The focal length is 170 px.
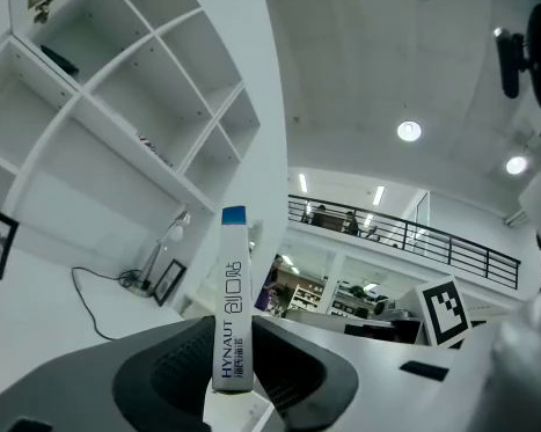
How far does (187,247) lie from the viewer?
762 mm

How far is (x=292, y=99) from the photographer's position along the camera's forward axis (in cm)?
459.2

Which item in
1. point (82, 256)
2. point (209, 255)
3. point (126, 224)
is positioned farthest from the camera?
point (209, 255)

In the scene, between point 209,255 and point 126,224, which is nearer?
point 126,224

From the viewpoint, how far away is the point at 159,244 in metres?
0.66

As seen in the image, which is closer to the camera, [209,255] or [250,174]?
[209,255]

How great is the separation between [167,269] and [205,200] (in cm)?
38.4

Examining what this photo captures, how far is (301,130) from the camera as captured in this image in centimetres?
518.1

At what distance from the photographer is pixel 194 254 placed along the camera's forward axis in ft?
2.41

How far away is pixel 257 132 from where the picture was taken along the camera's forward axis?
100.7 cm

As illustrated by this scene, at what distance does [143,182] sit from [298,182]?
586.7 centimetres

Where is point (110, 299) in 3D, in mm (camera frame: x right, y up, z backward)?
(-520, -278, -388)

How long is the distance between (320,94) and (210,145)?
4743mm

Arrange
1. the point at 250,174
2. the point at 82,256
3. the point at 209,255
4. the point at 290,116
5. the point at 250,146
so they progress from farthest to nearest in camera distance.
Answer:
the point at 290,116, the point at 250,174, the point at 209,255, the point at 250,146, the point at 82,256

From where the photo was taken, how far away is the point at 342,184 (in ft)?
18.63

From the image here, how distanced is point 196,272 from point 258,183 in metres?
0.94

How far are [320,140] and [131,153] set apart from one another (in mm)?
5507

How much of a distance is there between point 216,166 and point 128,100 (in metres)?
0.55

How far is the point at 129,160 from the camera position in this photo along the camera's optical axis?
554mm

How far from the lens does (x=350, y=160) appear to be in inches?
202.80

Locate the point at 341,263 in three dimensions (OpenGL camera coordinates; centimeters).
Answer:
(164.3, -105.6, -392.9)

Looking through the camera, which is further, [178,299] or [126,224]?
[178,299]

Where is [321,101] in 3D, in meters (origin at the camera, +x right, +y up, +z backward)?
(1.466, 3.065, -4.382)
